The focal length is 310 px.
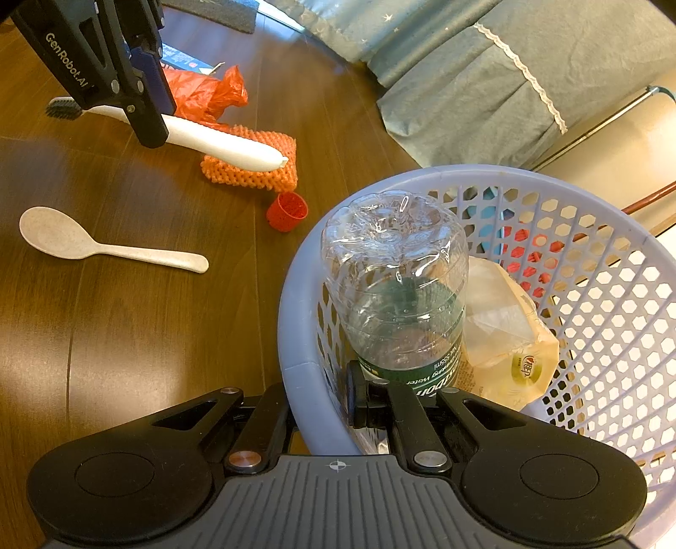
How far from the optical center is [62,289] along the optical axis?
14.7cm

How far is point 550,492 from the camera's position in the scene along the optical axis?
0.040 meters

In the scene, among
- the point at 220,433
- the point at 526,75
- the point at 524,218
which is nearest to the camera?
the point at 220,433

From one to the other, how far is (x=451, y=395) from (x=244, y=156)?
6.79 inches

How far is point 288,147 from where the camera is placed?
0.293 meters

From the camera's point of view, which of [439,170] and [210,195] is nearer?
[439,170]

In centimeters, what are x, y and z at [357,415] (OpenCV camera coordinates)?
(0.8, 3.4, 8.8)

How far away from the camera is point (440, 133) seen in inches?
26.05

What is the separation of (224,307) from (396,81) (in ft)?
2.852

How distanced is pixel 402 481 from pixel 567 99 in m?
0.866

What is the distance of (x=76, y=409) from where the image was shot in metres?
0.128

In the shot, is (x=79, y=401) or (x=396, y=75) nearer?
(x=79, y=401)

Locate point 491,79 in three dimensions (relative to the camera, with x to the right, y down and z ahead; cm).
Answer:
(37.0, -50.8, 53.9)

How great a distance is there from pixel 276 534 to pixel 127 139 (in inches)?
12.31

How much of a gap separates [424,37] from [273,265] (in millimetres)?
871

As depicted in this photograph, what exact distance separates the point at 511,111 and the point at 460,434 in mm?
793

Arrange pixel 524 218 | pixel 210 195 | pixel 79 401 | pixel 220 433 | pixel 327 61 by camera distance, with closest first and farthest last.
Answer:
pixel 220 433 < pixel 79 401 < pixel 524 218 < pixel 210 195 < pixel 327 61

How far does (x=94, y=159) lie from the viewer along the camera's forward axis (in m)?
0.191

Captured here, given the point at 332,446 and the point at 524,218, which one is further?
the point at 524,218

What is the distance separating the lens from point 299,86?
0.491m

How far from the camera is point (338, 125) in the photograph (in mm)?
504

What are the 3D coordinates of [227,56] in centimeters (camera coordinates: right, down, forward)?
(-17.2, -40.2, 39.3)

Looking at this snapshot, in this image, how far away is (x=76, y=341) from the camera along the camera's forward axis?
144mm
